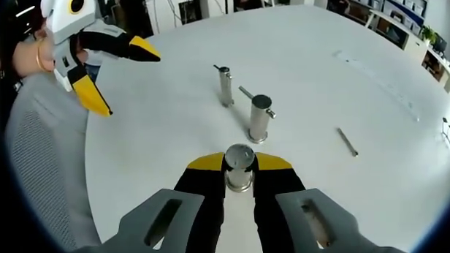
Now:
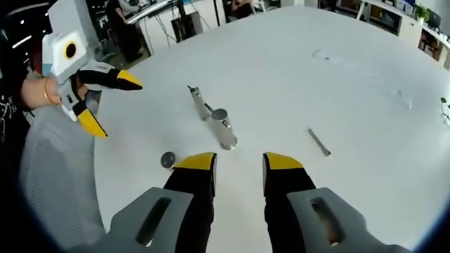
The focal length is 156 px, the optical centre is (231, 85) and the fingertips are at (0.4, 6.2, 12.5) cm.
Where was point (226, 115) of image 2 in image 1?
[270, 103]
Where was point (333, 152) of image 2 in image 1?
[360, 153]
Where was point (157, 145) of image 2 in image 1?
[165, 132]
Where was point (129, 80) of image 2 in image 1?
[145, 49]
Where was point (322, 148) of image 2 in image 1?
[350, 148]
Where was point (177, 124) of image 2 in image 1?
[193, 108]
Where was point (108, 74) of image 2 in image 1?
[118, 39]
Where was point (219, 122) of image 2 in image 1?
[261, 110]
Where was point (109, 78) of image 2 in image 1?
[119, 44]
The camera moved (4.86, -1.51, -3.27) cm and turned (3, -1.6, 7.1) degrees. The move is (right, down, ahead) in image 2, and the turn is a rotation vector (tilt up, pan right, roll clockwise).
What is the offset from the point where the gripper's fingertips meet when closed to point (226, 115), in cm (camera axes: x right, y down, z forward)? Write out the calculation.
Match in image 1: (270, 103)
Lens distortion: small
Corrected for the turn = (270, 103) rotated by (-3, 1.6, -7.1) degrees = (277, 106)
Shift in x = 277 - 226 = 51 px
Pixels from centre = 277 - 231 = 46 px
Depth = (focal length * move right - pixels from centre * move ahead) / shift = (156 * 4.86 - 46 * (-3.27)) / 51 = (758.16 - (-150.42)) / 51 = 908.58 / 51 = 17.8 cm
Right of the camera = (x - centre x) * depth / focal length = (226 - 231) * 17.8 / 156 = -0.6 cm
Down from the camera = (y - centre y) * depth / focal length = (115 - 85) * 17.8 / 156 = 3.4 cm
From the fingertips = (right, down, depth) - fingertips = (-0.6, 3.4, 17.8) - (0.4, 6.2, 12.5) = (-1.0, -2.8, 5.3) cm
Is that point where the fingertips would close? no
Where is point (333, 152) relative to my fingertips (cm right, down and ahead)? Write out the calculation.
Match in image 1: (360, 153)
Lens distortion: too large to triangulate
Depth by eye ≈ 16.6 cm
Right of the camera ≈ 14.1 cm
Down from the camera ≈ 9.2 cm
From the fingertips = (right, down, depth) - fingertips = (14.1, 9.2, 16.6) - (0.4, 6.2, 12.5) = (13.7, 3.0, 4.1) cm
Is that point where the fingertips would close? no
